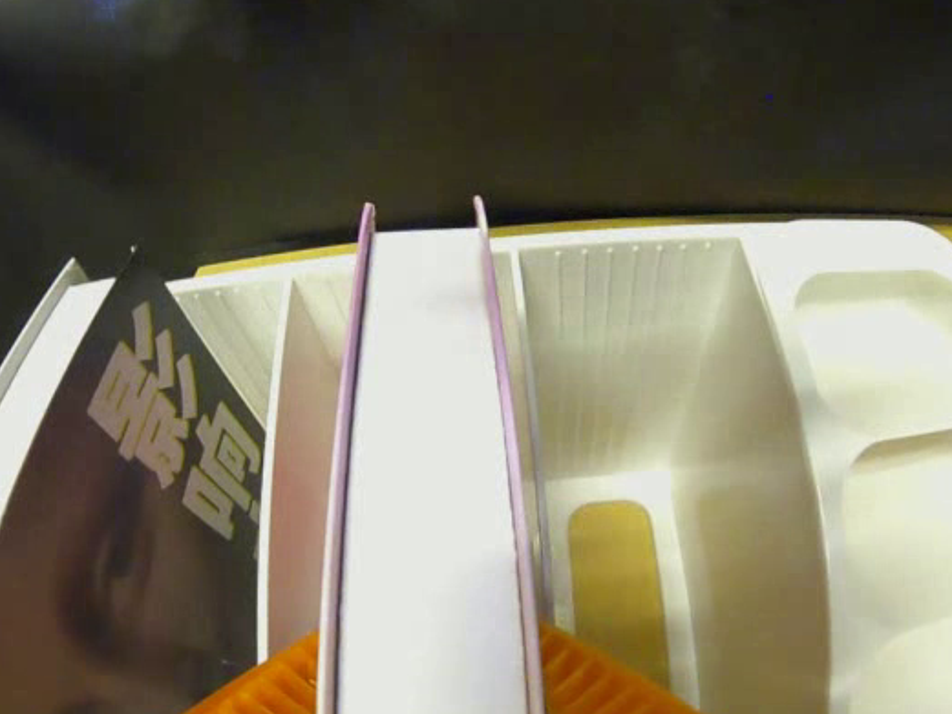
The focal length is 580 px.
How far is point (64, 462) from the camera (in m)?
0.099
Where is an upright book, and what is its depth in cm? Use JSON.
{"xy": [432, 570], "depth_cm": 11.3}
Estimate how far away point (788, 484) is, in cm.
15.2
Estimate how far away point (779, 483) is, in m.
0.160
